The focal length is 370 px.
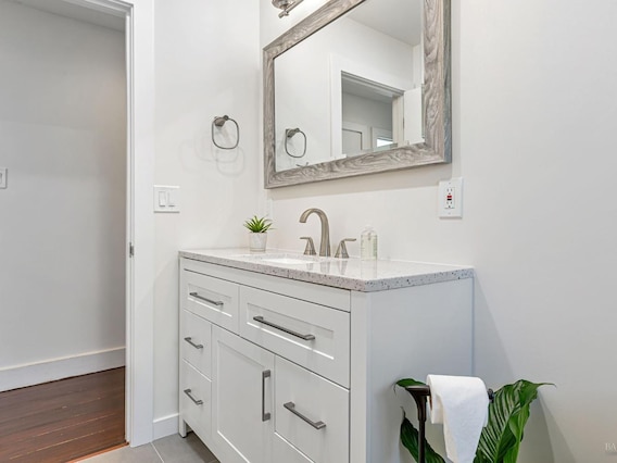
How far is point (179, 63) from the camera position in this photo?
1.89 metres

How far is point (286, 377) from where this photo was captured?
113 centimetres

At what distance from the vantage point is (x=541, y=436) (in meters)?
1.04

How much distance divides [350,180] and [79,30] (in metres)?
2.26

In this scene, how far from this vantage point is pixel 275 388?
1183 millimetres

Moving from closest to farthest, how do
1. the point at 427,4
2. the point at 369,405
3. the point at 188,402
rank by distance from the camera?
the point at 369,405
the point at 427,4
the point at 188,402

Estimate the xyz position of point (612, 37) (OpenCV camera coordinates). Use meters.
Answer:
(0.72, -0.46, 0.92)

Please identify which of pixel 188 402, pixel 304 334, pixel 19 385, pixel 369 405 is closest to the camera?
pixel 369 405

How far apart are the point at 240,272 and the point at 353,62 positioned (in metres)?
0.99

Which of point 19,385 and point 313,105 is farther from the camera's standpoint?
point 19,385

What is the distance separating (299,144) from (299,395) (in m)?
1.23

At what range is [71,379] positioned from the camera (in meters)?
2.43

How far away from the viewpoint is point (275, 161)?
6.66 feet

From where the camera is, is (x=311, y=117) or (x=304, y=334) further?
(x=311, y=117)

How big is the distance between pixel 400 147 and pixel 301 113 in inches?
27.6

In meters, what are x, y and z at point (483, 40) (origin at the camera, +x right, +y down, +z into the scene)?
(0.53, -0.58, 1.16)

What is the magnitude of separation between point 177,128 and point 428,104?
124 centimetres

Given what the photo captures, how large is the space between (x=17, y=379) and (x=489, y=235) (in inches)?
109

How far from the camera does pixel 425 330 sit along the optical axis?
3.35 ft

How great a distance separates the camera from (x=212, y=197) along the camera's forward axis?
6.59ft

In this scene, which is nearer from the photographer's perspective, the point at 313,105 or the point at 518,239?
the point at 518,239

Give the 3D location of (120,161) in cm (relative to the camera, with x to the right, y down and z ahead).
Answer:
(-137, -51, 267)

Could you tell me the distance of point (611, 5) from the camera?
0.92 m
